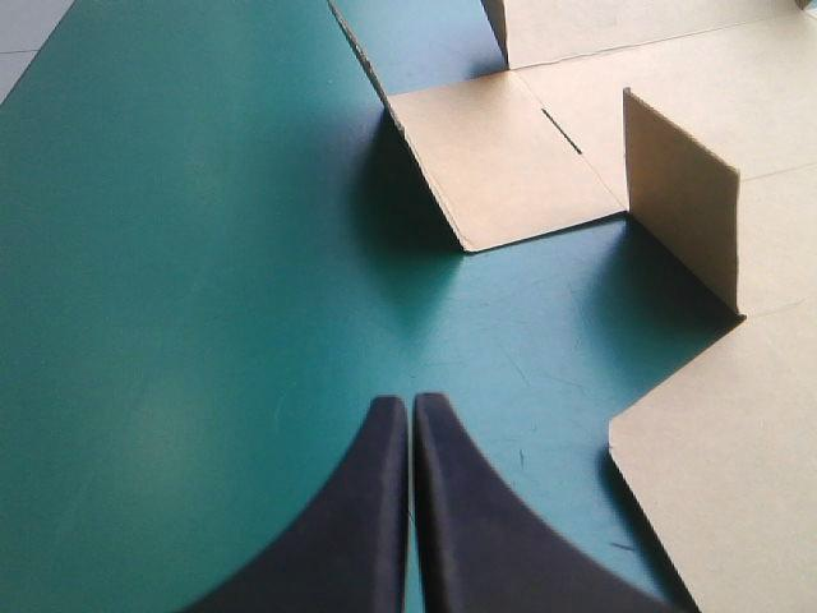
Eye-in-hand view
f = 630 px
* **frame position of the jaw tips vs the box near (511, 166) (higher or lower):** lower
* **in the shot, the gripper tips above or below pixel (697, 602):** above
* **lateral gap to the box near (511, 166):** right 7 cm
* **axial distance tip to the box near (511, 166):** 32 cm
